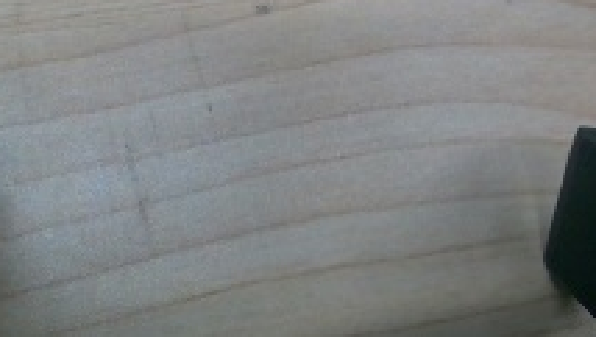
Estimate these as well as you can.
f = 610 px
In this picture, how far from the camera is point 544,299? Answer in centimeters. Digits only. 10.4
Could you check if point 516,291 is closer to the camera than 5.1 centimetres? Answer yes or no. No.
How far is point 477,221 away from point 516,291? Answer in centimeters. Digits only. 1.2
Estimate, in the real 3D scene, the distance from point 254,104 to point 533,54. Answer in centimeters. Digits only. 5.4
